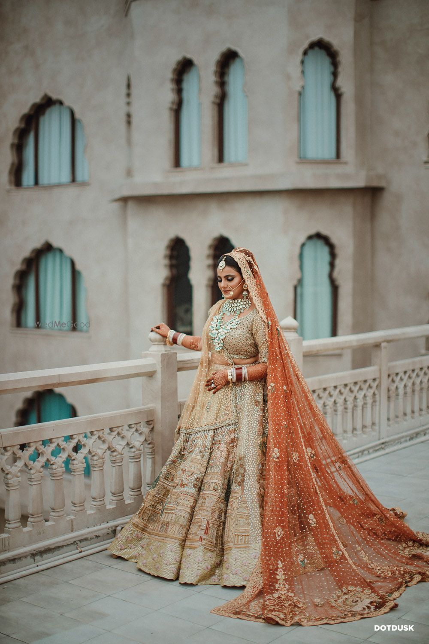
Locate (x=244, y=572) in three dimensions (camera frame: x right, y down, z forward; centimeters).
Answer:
(16, 131, 394)

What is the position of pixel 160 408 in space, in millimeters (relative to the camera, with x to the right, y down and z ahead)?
(-361, 573, 5031)

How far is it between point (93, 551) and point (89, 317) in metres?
10.2

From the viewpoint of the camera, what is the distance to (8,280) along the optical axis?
15.6 metres

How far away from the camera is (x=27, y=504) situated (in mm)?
13391

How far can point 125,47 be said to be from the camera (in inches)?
532

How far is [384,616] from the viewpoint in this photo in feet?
12.0

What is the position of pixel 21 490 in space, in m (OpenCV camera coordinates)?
(-3.52, 3.06, 13.75)

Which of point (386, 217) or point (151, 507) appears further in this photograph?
point (386, 217)

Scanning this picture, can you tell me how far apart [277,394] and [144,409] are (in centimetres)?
114

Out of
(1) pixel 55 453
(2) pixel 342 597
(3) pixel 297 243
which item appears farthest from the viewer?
(1) pixel 55 453

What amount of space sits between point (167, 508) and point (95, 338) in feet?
34.0

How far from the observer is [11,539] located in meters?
4.21

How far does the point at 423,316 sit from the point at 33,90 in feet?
28.6

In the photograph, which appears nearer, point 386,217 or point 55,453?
point 386,217

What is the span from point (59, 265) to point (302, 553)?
11974mm

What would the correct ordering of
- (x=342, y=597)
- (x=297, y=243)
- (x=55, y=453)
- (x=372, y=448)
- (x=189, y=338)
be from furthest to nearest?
(x=55, y=453), (x=297, y=243), (x=372, y=448), (x=189, y=338), (x=342, y=597)

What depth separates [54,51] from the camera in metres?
14.6

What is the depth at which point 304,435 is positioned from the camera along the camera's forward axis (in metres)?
4.34

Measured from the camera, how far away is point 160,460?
5043 mm

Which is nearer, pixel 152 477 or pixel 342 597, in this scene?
pixel 342 597

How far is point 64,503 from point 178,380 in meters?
8.26

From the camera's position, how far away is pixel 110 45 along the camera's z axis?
45.3 feet
